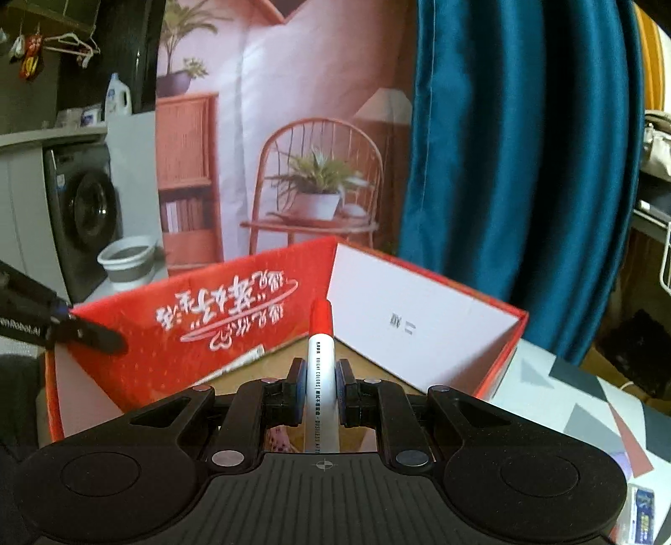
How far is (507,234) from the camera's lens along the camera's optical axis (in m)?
0.412

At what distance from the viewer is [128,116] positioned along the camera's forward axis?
149.5cm

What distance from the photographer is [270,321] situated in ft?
1.103

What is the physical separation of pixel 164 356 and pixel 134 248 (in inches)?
68.44

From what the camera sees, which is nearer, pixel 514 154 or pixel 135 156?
pixel 514 154

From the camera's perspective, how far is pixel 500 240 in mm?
419

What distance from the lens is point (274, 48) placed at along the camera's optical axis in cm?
75.5

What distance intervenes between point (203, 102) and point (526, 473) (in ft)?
3.500

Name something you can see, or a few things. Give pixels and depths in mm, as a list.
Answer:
- red-capped marker [321, 360]: 126 mm

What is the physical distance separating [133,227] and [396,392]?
2.221 meters

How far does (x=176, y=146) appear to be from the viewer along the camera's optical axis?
2.779 feet

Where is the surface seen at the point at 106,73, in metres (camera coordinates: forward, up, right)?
(1.319, 1.457, -1.424)

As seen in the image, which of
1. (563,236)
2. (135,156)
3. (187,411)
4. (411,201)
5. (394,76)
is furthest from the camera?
(135,156)

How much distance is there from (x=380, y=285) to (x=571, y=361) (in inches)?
21.62

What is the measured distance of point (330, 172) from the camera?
978 millimetres

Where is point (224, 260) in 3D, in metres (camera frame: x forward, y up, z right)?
(1.048, 0.112, -0.330)

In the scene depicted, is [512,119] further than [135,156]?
No

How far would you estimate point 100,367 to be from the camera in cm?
21.3
